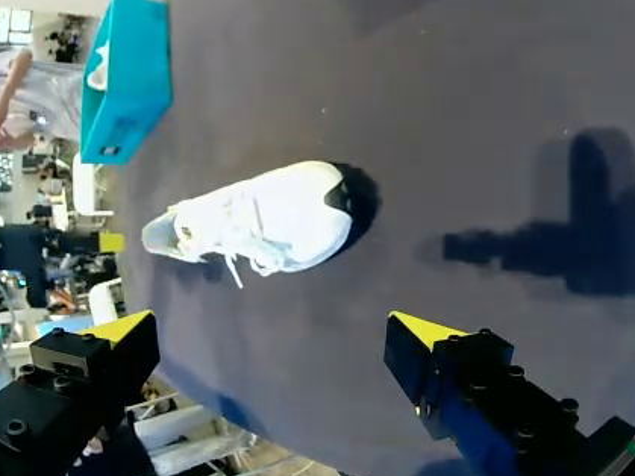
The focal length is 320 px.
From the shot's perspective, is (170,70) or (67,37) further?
(67,37)

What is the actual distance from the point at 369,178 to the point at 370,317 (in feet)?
0.445

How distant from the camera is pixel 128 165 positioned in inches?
29.93

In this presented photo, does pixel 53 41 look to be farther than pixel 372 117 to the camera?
Yes

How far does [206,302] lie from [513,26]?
1.863ft

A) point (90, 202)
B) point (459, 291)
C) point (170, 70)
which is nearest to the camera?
point (459, 291)

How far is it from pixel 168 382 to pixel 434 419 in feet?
2.903

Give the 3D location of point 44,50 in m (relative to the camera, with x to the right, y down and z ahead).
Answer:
(-6.025, -4.087, 4.204)

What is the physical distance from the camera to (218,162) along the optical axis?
44.9 centimetres

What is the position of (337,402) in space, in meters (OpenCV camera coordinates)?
(0.029, 0.200, 0.351)

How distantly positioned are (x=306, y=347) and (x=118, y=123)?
0.578m

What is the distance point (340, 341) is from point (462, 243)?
0.171 m

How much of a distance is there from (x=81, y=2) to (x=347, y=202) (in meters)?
7.011

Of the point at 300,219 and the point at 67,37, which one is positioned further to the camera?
the point at 67,37

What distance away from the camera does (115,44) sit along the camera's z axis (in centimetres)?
44.3

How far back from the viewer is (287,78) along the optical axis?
1.108 ft

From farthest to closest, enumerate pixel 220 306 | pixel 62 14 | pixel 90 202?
pixel 62 14 > pixel 90 202 > pixel 220 306

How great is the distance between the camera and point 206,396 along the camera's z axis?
0.595 m

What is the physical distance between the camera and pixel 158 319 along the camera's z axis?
717 mm

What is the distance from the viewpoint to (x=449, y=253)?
0.251 meters

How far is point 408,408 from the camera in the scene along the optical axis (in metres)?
0.288

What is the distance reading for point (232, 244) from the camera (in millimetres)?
303

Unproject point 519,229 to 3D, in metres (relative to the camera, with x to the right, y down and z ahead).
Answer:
(0.156, -0.002, 0.210)
